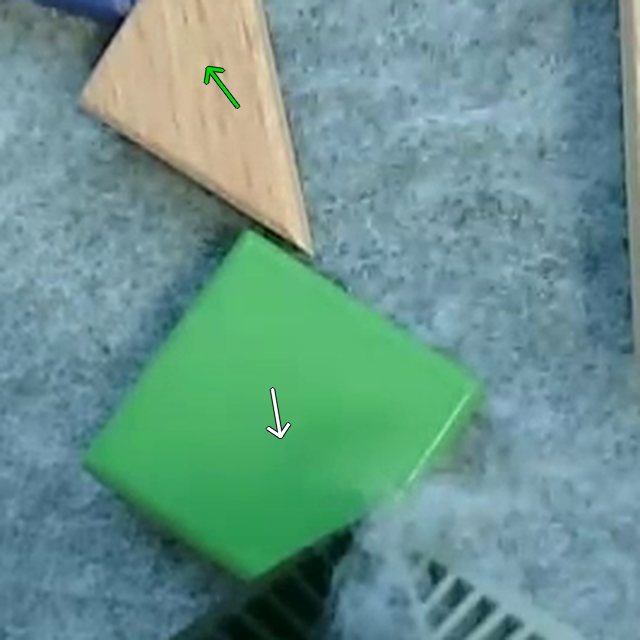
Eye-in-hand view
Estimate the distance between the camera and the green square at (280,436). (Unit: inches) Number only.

5.1

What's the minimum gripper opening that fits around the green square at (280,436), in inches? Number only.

1.3

